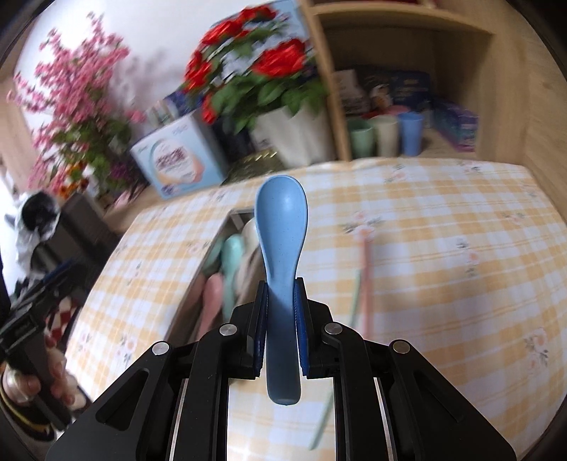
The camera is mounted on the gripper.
<question>At what distance from the camera does the point at (367, 231) appear? I need it in centimeters. Just the number.</question>
<answer>31.6</answer>
<question>distance camera the point at (273, 171)
I need it in centimeters. Just the number.</question>
<answer>59.2</answer>
<question>Can you estimate how far the point at (367, 231) is from the point at (425, 216)? I need it in centimeters. Just the number.</question>
<answer>10.6</answer>
<question>Give the depth of the point at (171, 155) relative to the camera. I need it in centimeters. Just the number.</question>
<answer>57.8</answer>
<question>Work out how far the point at (354, 54) is from the point at (239, 415). I need it in centimeters. Just the number.</question>
<answer>87.6</answer>
<question>how far away is the point at (425, 216) from the camera in this shot
I need it in centimeters. Just the number.</question>
<answer>29.7</answer>
<question>Hey, which is nearer the camera, the point at (354, 54) or the point at (310, 73)?</question>
<answer>point at (310, 73)</answer>
<question>Please report the distance between the lens and the point at (239, 415). I need it in centimeters. Just the number.</question>
<answer>18.1</answer>
